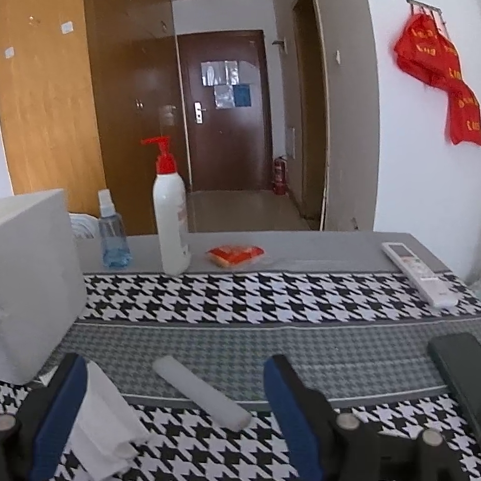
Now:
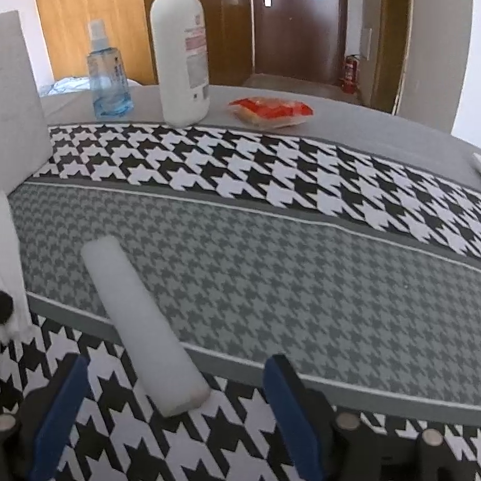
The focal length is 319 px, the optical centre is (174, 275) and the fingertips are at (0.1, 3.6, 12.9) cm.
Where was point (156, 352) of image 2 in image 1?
[220, 405]
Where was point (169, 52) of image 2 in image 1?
[168, 224]
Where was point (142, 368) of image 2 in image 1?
[214, 415]
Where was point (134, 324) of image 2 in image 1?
[202, 396]
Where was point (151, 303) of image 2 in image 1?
[207, 384]
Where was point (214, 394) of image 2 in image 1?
[252, 419]
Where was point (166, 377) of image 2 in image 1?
[229, 414]
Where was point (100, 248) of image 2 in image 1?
[164, 363]
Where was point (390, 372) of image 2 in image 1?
[336, 390]
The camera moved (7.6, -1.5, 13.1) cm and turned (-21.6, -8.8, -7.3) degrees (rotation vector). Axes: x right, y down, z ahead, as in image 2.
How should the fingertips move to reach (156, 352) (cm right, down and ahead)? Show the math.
In image 1: (220, 405)
Lens distortion: small
With the camera's turn undone = (220, 405) rotated by (21.6, 8.8, 7.3) degrees = (257, 288)
Disparity in x = 257 - 156 = 101 px
Pixels from centre = 257 - 174 = 83 px
Depth = (focal length × move right - pixels from centre × move ahead) / disparity = (319 × 7.6 - 83 × 13.1) / 101 = (2424.4 - 1087.3) / 101 = 1337.1 / 101 = 13.2 cm
Right of the camera = (x - centre x) × depth / focal length = (156 - 174) × 13.2 / 319 = -0.7 cm
Down from the camera = (y - centre y) × depth / focal length = (352 - 275) × 13.2 / 319 = 3.2 cm
From the fingertips = (right, down, depth) - fingertips = (-0.7, 3.2, 13.2) - (0.1, 3.6, 12.9) = (-0.8, -0.4, 0.3) cm
If I closed now, would that point be between the fingertips? yes
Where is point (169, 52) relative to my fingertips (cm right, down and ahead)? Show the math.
In image 1: (168, 224)
Lens distortion: noticeable, but triangulation still works here
With the camera's turn undone = (168, 224) rotated by (21.6, 8.8, 7.3) degrees = (237, 87)
Disparity in x = 237 - 169 = 68 px
Pixels from centre = 237 - 174 = 63 px
Depth = (focal length × move right - pixels from centre × move ahead) / disparity = (319 × 7.6 - 63 × 13.1) / 68 = (2424.4 - 825.3) / 68 = 1599.1 / 68 = 23.5 cm
Right of the camera ≈ -0.4 cm
Down from the camera ≈ -20.1 cm
From the fingertips = (right, down, depth) - fingertips = (-0.4, -20.1, 23.5) - (0.1, 3.6, 12.9) = (-0.5, -23.7, 10.6) cm
If I closed now, would that point be between the fingertips? no
